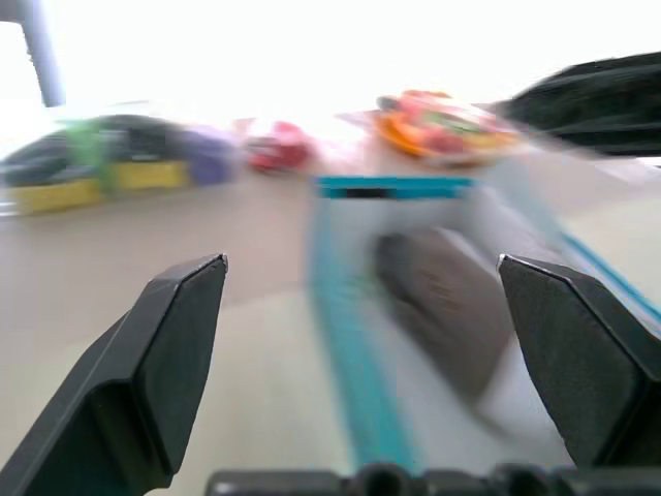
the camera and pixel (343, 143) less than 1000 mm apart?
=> Yes
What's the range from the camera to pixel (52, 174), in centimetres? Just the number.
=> 36.9
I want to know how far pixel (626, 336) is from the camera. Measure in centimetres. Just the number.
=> 6.4
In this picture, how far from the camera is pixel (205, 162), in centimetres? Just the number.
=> 43.4
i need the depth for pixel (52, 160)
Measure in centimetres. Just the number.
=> 36.8
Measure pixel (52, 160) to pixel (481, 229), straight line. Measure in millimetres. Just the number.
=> 377
